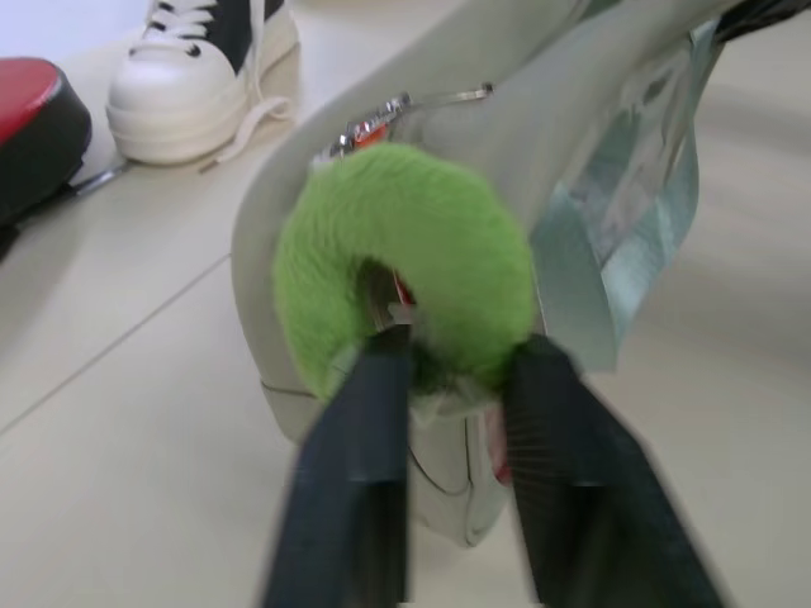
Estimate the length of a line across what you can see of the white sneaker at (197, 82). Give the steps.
Physical size ≈ 15.9 cm
Edge pixels: (110, 82), (298, 82)
Size in the image = 298 − 110 = 188 px
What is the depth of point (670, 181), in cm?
22.7
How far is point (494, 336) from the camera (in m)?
0.082
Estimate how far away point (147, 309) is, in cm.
28.9
